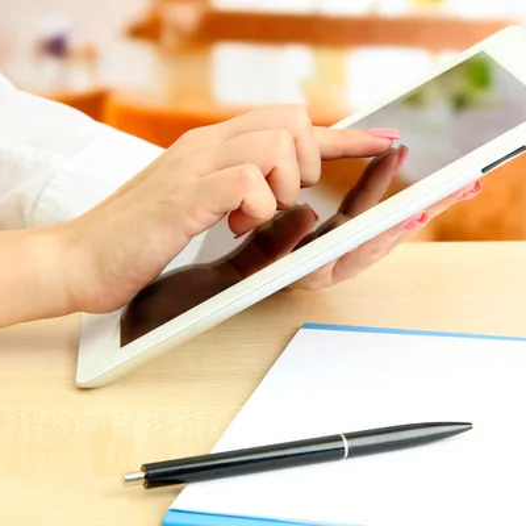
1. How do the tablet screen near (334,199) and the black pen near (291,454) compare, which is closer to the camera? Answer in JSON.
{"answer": "black pen"}
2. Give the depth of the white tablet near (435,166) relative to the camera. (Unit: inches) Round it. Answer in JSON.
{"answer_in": 22}
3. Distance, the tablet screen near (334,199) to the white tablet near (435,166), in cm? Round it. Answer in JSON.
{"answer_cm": 6}
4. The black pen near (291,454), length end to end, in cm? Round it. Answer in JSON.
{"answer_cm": 12}
